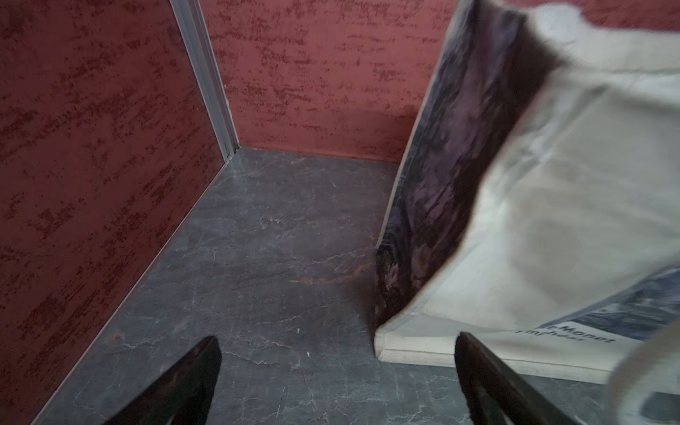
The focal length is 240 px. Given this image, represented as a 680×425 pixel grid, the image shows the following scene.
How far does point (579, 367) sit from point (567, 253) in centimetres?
28.0

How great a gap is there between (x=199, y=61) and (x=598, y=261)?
0.594 meters

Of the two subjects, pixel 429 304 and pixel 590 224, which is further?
pixel 429 304

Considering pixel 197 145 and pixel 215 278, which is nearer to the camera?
pixel 215 278

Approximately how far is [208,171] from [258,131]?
0.471ft

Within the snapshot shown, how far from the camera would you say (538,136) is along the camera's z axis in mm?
78

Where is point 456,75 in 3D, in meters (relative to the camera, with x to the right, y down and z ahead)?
(0.085, -0.091, 0.170)

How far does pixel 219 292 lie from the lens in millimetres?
336

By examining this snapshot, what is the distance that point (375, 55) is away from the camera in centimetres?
43.2

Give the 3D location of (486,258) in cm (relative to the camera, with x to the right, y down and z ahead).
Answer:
(8.0, 2.4, 12.8)

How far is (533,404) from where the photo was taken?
0.059 meters

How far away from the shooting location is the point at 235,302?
32.8 cm

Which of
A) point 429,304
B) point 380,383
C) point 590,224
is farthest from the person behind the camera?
point 380,383

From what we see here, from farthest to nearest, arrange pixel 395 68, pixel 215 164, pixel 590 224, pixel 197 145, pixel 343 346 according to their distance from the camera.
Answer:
pixel 215 164 → pixel 197 145 → pixel 395 68 → pixel 343 346 → pixel 590 224

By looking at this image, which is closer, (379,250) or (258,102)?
(379,250)

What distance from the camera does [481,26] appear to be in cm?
14.0

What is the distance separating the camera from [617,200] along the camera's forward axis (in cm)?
8.3

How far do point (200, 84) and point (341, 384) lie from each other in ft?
1.809

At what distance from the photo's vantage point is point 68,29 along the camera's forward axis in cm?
26.7

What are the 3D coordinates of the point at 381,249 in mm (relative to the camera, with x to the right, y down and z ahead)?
(67, 55, 359)

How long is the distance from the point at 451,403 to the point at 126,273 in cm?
47.8

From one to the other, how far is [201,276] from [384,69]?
0.454 meters

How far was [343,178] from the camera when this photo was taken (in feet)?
1.674
